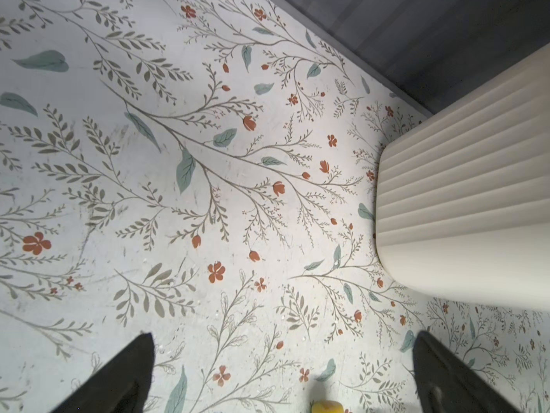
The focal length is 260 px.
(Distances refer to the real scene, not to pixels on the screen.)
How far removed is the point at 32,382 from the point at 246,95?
278 millimetres

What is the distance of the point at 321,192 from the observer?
1.030ft

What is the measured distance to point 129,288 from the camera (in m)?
0.207

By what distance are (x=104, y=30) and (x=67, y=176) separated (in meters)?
0.130

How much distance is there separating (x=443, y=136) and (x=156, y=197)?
29.3 centimetres

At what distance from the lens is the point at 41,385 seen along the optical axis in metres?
0.176

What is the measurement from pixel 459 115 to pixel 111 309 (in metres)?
0.355

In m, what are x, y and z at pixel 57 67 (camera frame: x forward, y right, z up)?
(0.212, -0.174, 0.105)

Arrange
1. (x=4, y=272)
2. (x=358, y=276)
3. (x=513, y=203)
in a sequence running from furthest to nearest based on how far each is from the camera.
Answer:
(x=358, y=276), (x=513, y=203), (x=4, y=272)

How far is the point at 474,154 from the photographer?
23.7 cm

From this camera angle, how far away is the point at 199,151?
0.832 ft

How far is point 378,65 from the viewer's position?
0.450 meters

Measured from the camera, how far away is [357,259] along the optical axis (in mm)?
321

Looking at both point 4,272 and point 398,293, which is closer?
point 4,272

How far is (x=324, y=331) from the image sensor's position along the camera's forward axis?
279mm

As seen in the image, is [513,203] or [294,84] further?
[294,84]

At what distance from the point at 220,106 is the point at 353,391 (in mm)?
313

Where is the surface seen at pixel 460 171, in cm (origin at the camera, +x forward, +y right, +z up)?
(24.6, 17.8, 3.1)

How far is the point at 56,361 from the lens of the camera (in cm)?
18.1

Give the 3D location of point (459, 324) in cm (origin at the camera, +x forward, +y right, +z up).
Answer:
(38.8, 27.6, -16.4)

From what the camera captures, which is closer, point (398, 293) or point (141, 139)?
point (141, 139)

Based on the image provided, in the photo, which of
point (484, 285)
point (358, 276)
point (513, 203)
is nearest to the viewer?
point (513, 203)

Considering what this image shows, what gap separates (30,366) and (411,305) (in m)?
0.381
